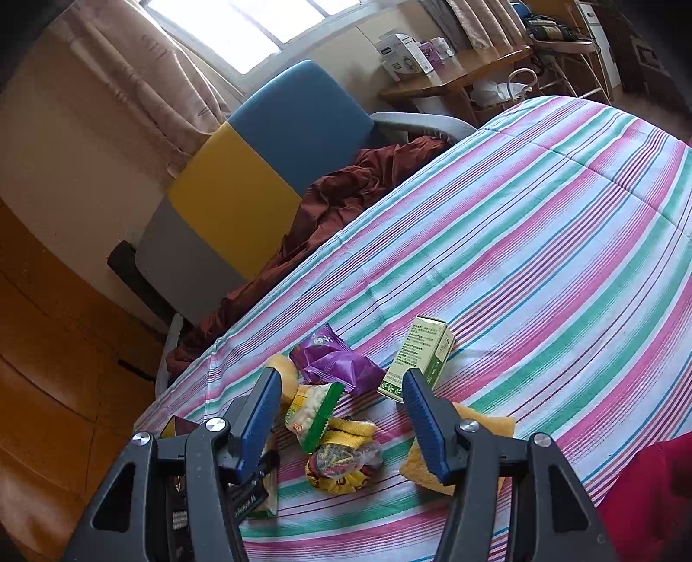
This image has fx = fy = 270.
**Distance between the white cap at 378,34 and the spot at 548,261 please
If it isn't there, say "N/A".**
N/A

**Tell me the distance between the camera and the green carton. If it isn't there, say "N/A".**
I'd say 19.8 centimeters.

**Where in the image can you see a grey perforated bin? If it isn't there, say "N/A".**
N/A

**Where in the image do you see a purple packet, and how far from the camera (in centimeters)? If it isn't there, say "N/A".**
333,361, 22.6 centimeters

